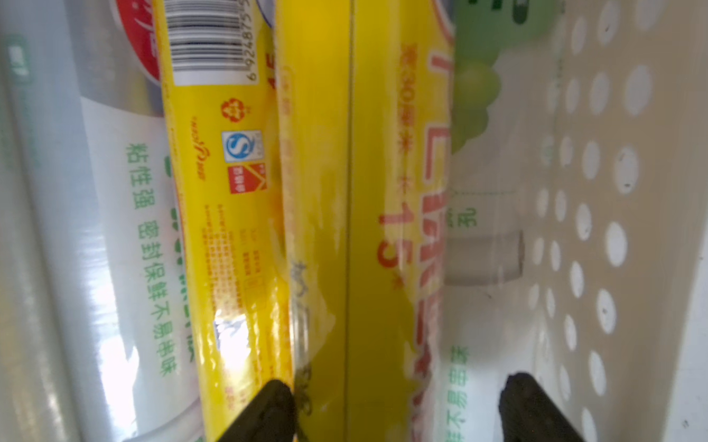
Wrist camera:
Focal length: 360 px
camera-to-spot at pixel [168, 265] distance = 5 inches
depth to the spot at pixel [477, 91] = 4 inches
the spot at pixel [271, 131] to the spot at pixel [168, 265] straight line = 2 inches
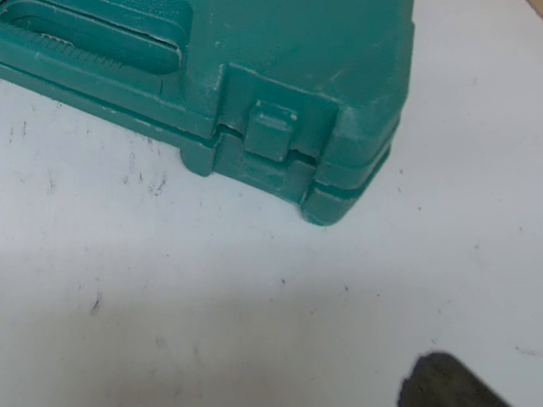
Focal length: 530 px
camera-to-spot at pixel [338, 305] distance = 8 inches
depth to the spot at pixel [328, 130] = 7 inches
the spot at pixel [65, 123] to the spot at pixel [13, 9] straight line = 2 inches
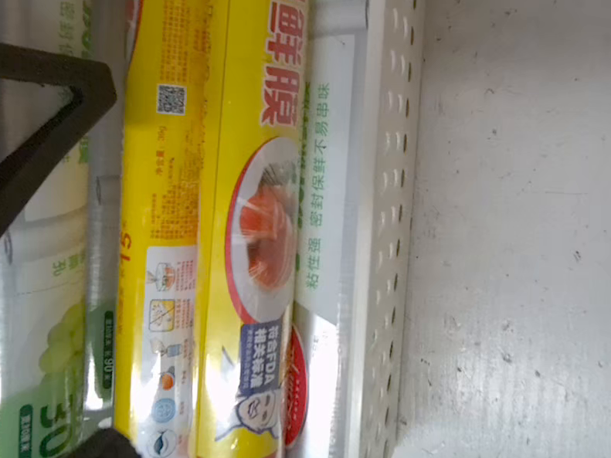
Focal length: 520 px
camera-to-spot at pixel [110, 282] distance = 10 inches
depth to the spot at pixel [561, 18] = 8 inches
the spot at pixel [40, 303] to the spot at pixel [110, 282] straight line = 2 inches
